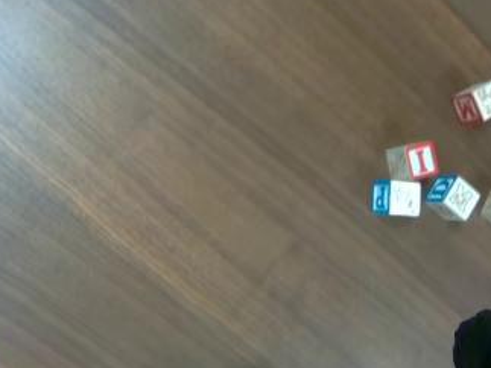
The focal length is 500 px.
Is the top cube at x=479, y=105 at a distance of less than 23 inches from the tips of the gripper fingers? -> yep
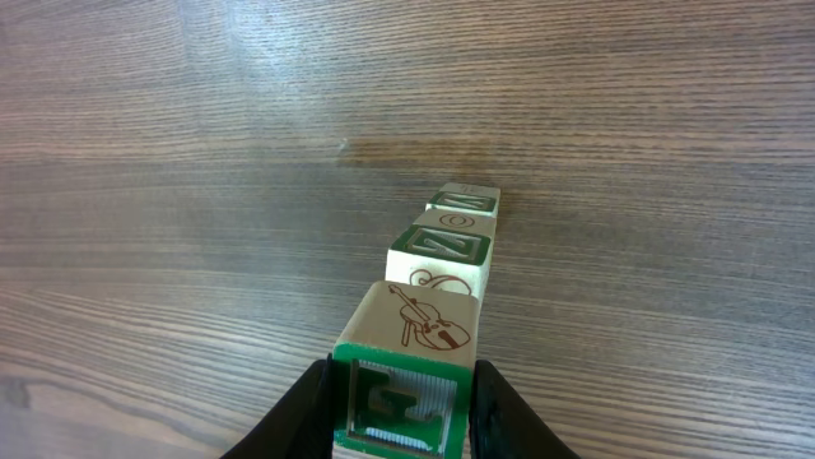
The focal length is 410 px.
Is the pale wooden cube at x=439, y=254 at a distance of less than 3 inches from the tips of the gripper fingers? -> yep
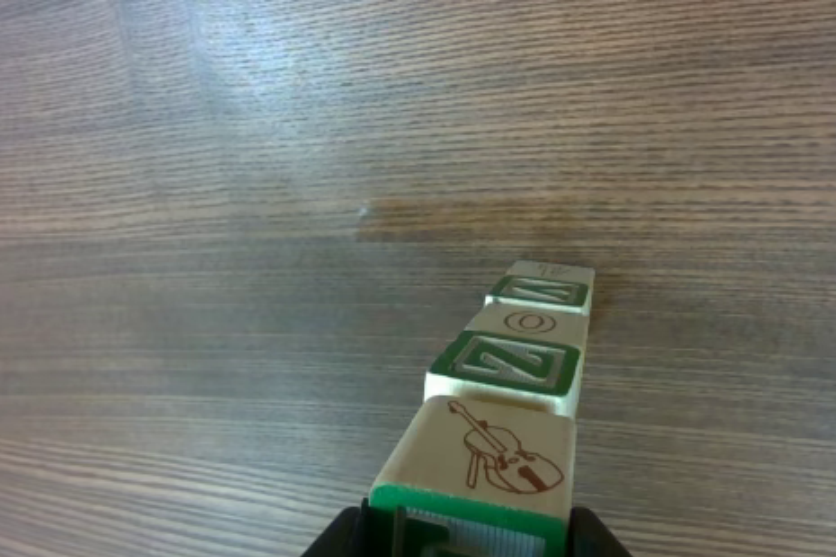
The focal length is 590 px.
Is the pale wooden cube at x=549, y=286 at a distance of less than 8.4 inches from the tips of the gripper fingers? -> yep
